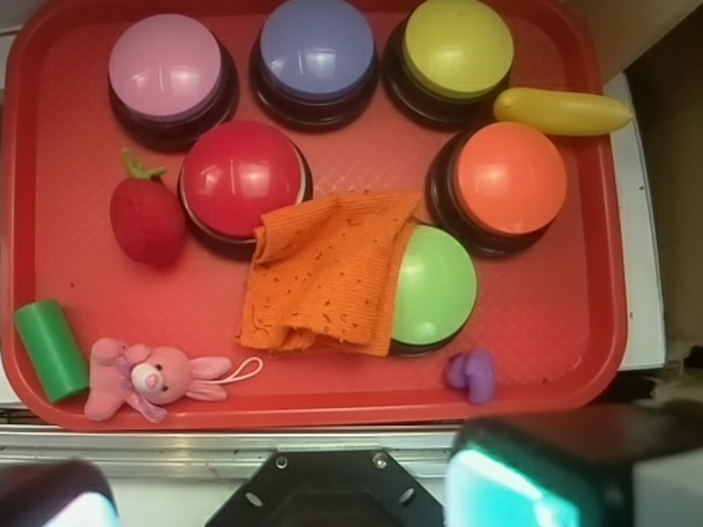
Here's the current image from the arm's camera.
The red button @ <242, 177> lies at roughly 25.3cm from the camera.
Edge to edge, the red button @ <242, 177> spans 7.4cm.
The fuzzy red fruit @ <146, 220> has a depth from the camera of 24.6cm.
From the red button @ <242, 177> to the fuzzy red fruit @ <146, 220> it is 5.9cm.
